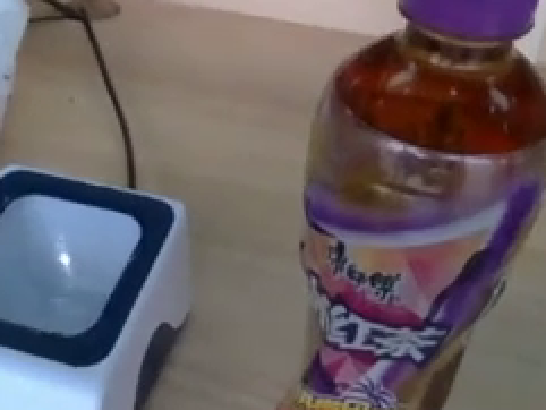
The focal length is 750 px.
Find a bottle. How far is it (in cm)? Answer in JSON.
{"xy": [436, 123], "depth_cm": 16.9}
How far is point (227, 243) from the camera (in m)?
0.41
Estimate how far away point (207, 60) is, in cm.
56.0
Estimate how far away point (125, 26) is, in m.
0.59
